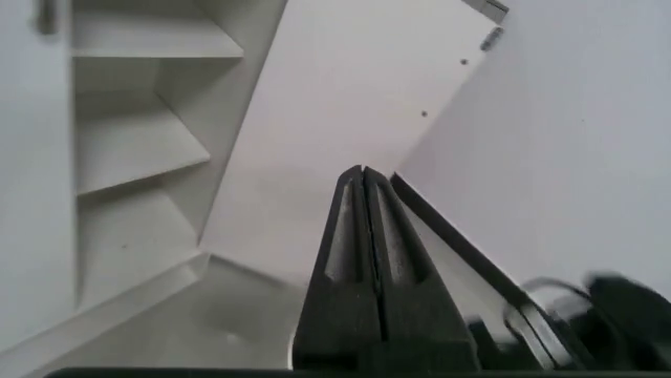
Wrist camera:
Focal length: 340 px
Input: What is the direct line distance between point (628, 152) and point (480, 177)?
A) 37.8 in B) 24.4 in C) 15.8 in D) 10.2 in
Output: C
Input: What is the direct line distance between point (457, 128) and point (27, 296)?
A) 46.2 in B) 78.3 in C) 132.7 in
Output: A
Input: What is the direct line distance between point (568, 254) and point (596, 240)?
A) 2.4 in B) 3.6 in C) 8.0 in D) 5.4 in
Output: B
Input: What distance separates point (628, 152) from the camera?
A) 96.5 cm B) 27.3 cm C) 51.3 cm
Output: A
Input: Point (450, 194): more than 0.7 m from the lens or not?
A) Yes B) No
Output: A
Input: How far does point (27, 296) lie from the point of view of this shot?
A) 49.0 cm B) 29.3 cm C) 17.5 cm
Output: B
